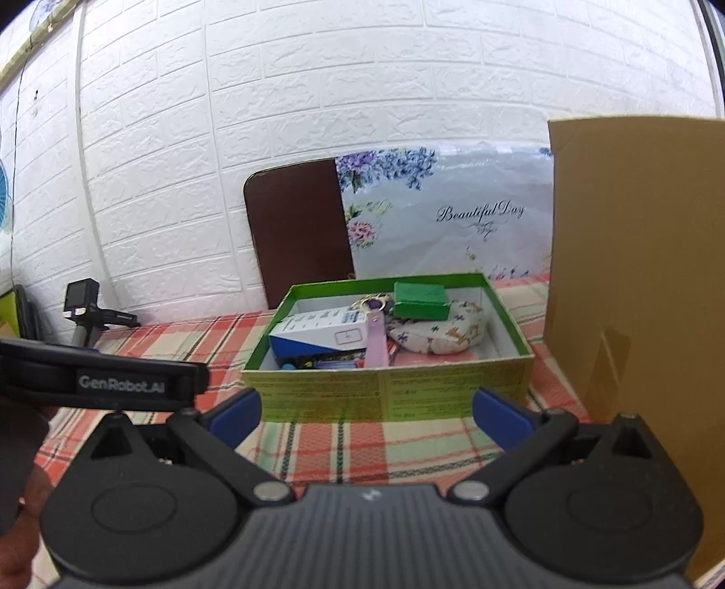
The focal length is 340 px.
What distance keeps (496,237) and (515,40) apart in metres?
0.407

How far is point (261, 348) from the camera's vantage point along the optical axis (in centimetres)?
35.4

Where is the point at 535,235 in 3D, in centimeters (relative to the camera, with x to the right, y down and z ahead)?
(31.2, -14.9, 57.7)

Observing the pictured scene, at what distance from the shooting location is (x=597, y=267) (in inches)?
9.75

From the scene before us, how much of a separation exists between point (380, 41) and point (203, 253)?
19.93 inches

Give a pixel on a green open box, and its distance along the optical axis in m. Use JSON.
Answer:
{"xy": [385, 390], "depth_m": 0.298}

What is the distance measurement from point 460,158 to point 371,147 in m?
0.152

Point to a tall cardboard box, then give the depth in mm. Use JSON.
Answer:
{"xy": [635, 295], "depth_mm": 193}

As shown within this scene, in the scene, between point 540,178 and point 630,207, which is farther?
point 540,178

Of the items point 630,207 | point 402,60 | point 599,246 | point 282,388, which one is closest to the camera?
point 630,207

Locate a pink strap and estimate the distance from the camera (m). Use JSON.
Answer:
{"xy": [376, 340], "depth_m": 0.355}

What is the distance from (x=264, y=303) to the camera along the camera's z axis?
62.4 cm

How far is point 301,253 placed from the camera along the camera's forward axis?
1.878 feet

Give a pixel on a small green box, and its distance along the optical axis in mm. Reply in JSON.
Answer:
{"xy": [421, 300], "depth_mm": 351}

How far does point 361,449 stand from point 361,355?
113 mm

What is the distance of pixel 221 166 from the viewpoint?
513mm

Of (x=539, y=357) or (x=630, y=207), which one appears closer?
(x=630, y=207)

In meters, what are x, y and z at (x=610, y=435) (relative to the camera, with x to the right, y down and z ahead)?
(0.063, 0.032, 0.068)

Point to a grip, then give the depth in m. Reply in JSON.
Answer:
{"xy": [88, 313], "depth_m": 0.466}

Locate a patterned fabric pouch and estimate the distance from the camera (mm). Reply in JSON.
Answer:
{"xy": [440, 333], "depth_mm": 337}

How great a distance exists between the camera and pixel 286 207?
1.767 ft

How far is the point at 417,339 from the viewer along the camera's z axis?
352 mm

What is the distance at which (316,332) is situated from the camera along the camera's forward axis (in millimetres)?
370
